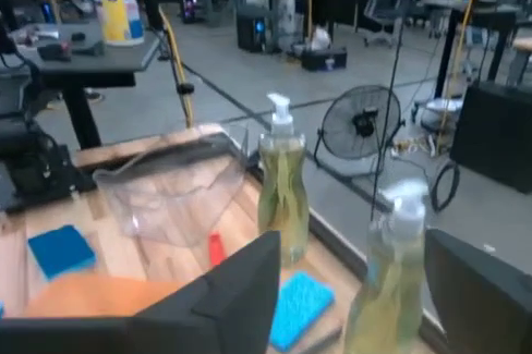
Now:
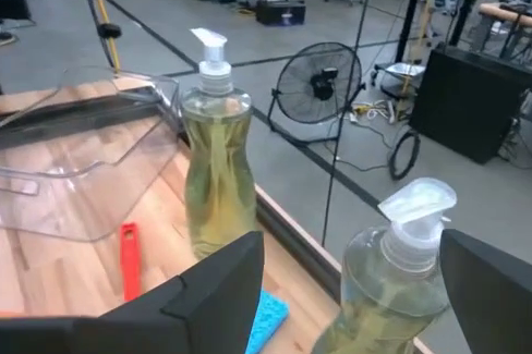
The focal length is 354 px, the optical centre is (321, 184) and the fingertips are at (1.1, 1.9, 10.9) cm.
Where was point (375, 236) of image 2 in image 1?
[386, 220]
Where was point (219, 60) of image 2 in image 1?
[285, 114]
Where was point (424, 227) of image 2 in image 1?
[412, 205]
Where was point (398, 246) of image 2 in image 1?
[399, 220]
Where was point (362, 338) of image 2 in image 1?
[382, 294]
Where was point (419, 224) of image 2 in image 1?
[409, 203]
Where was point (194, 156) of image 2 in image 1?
[267, 180]
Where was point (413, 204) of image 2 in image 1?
[405, 190]
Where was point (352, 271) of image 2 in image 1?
[372, 250]
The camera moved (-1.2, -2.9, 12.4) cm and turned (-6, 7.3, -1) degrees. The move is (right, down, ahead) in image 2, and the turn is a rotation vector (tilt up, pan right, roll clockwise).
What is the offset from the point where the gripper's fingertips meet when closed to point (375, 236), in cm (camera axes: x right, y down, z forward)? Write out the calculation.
Match in image 1: (386, 220)
Lens distortion: small
Corrected for the turn = (386, 220) rotated by (6, -7.3, 1) degrees = (340, 183)
Parallax in y = 183 − 236 = -53 px
Pixels from centre = 183 − 184 = -1 px
Depth = (focal length × move down − pixels from centre × move ahead) / parallax = (354 × (-2.9) − (-1) × 12.4) / (-53) = (-1026.6 − (-12.4)) / (-53) = -1014.2 / (-53) = 19.1 cm
Right of the camera = (x − centre x) × depth / focal length = (375 − 321) × 19.1 / 354 = 2.9 cm
Down from the camera = (y − centre y) × depth / focal length = (236 − 184) × 19.1 / 354 = 2.8 cm
From the fingertips = (right, down, depth) − fingertips = (2.9, 2.8, 19.1) − (1.1, 1.9, 10.9) = (1.8, 0.9, 8.2) cm
Between the fingers? no
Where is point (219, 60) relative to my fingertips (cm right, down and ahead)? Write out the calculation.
Match in image 1: (285, 114)
Lens distortion: small
Corrected for the turn = (285, 114) rotated by (6, -7.3, 1) degrees = (239, 71)
Parallax in x = 239 − 219 = 20 px
Pixels from centre = 239 − 321 = -82 px
Depth = (focal length × move right − pixels from centre × move ahead) / parallax = (354 × (-1.2) − (-82) × 12.4) / 20 = (-424.8 − (-1016.8)) / 20 = 592 / 20 = 29.6 cm
Right of the camera = (x − centre x) × depth / focal length = (219 − 321) × 29.6 / 354 = -8.5 cm
Down from the camera = (y − centre y) × depth / focal length = (60 − 184) × 29.6 / 354 = -10.4 cm
From the fingertips = (right, down, depth) − fingertips = (-8.5, -10.4, 29.6) − (1.1, 1.9, 10.9) = (-9.6, -12.3, 18.7) cm
Between the fingers? no
